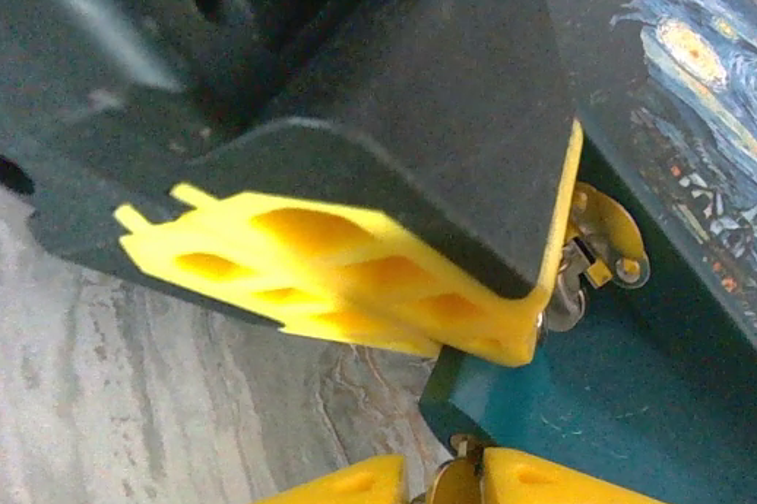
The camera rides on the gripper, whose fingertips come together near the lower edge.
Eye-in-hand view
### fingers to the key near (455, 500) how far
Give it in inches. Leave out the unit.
0.2

